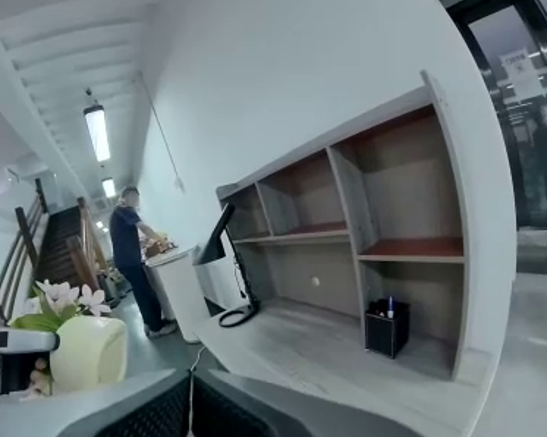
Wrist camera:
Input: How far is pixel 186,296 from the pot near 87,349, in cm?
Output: It's about 159.3 centimeters.
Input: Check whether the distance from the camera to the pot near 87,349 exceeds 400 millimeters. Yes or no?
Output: No
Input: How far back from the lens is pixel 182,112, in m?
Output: Looks like 1.454 meters.
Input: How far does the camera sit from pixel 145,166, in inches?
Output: I'd say 107.6 inches.
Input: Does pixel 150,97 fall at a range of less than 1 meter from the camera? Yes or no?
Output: No
